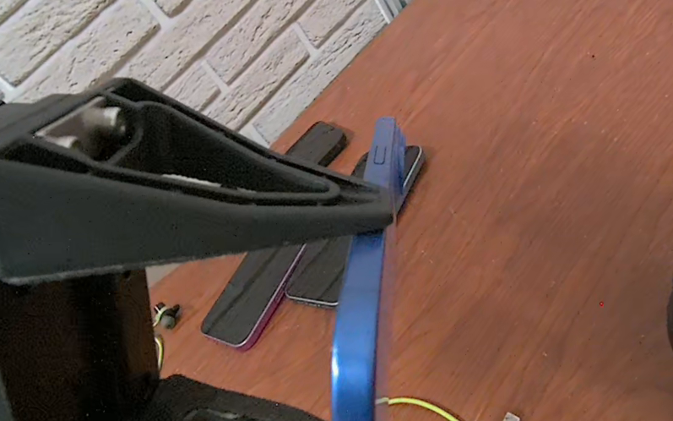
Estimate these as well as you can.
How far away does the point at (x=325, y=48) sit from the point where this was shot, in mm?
732

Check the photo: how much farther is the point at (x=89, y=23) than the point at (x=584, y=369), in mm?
339

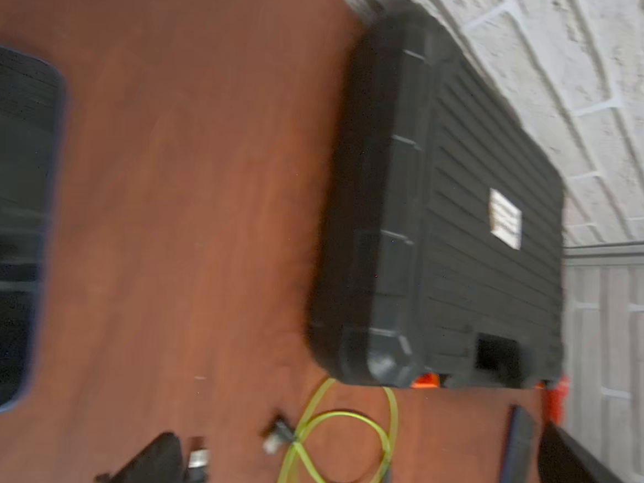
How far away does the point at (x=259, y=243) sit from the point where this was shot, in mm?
265

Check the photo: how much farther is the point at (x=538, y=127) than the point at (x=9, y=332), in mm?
269

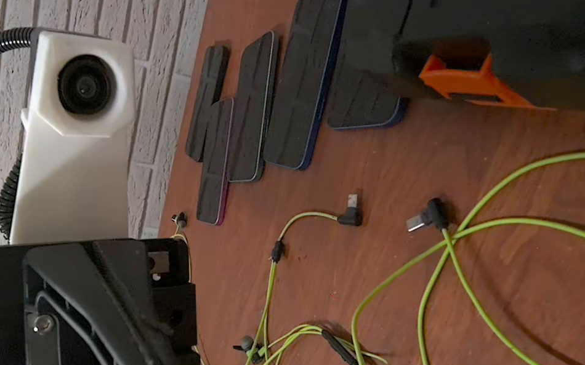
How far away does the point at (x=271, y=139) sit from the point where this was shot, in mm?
417

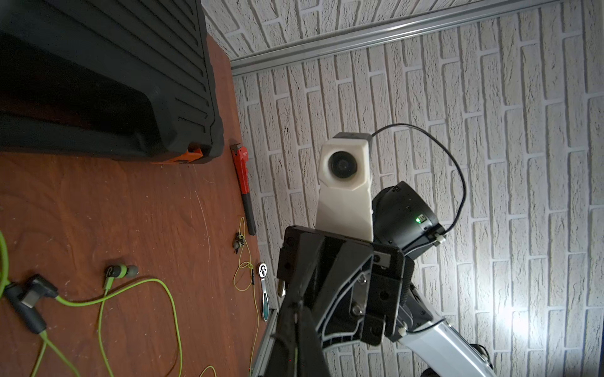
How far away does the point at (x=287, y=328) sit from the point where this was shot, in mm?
79

